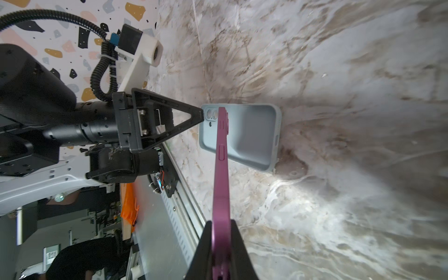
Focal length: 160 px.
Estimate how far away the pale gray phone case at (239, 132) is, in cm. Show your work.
Physical size ≈ 7.4 cm
Edge pixels: (236, 161), (242, 104)
Size in the image = √((242 - 236)² + (161 - 104)²) = 57 px
Distance from the camera = focal length · physical size / size in the image = 160 · 7.4 / 57 = 20.8 cm
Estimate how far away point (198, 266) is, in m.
0.062
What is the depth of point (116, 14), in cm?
46.1
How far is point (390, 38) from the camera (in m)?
0.111
